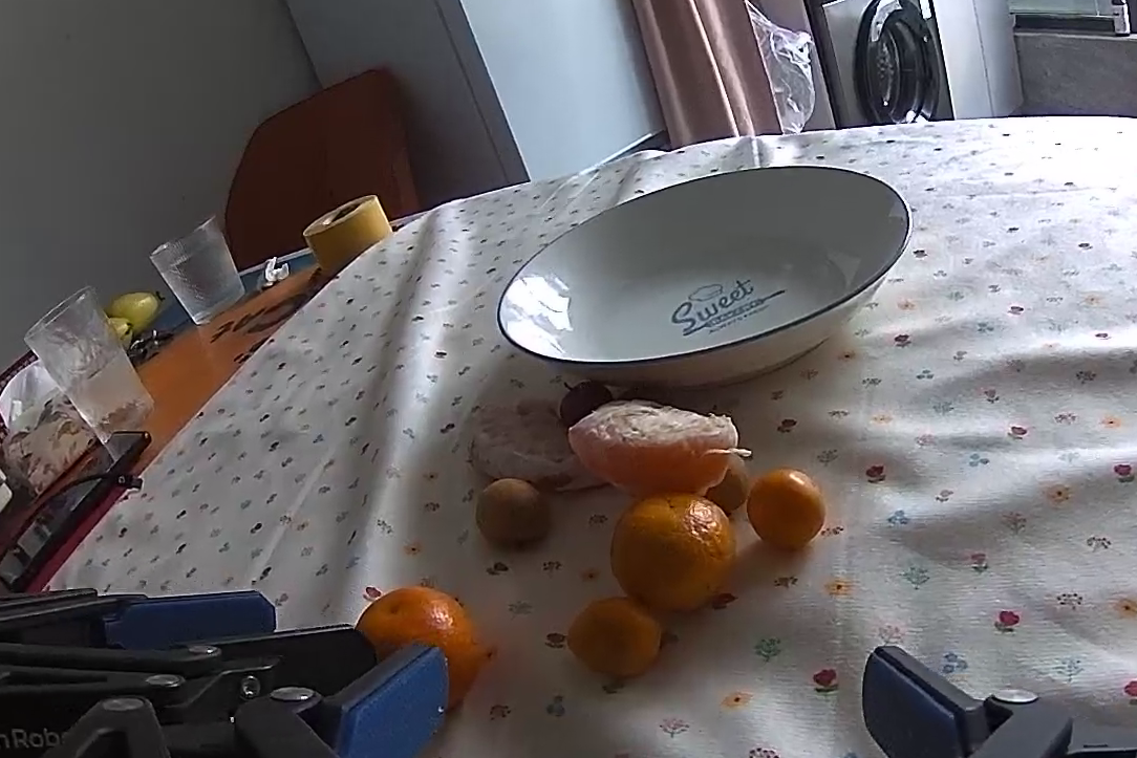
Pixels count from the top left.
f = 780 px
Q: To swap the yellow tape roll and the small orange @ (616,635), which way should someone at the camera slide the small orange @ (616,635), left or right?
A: left
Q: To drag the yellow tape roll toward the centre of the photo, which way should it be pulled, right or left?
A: right
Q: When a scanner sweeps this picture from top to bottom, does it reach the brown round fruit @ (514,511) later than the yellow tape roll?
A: yes
